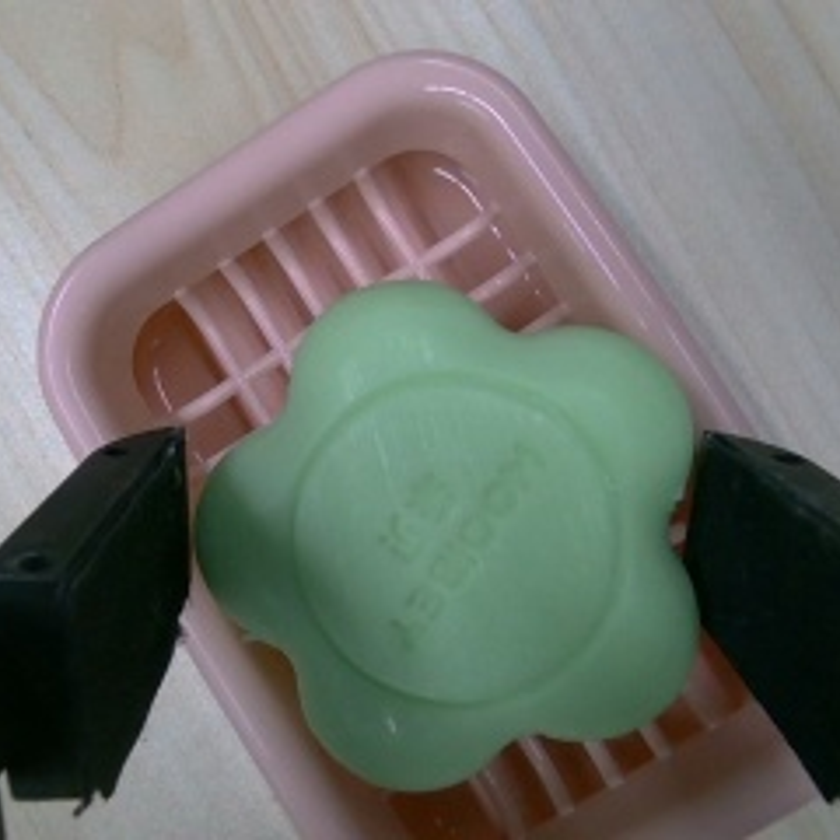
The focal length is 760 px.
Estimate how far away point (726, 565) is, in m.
0.086
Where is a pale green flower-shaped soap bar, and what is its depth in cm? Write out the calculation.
Position in the image: (432, 519)
Opposite edges: (440, 287), (450, 781)
Size in pixels = √((450 − 440)² + (781 − 287)²) = 494 px
Real size ≈ 6.0 cm
Depth = focal length × real size ÷ size in pixels = 760 × 6.0 ÷ 494 = 9.2 cm
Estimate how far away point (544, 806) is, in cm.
11.9
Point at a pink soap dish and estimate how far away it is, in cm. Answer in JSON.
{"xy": [407, 183], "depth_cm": 11.9}
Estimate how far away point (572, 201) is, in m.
0.108
